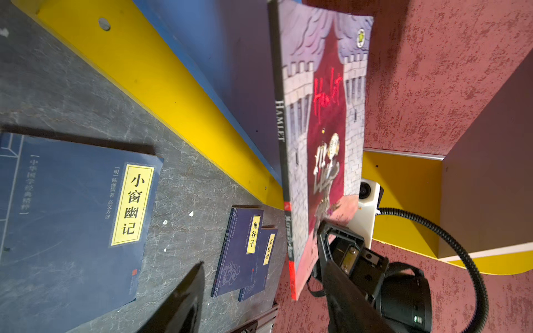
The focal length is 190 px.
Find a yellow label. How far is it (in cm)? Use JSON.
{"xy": [135, 185], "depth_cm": 23.2}
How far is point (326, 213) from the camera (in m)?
0.18
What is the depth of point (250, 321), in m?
0.60
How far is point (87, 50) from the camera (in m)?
0.18
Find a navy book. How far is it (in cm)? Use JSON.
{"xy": [78, 192], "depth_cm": 18.9}
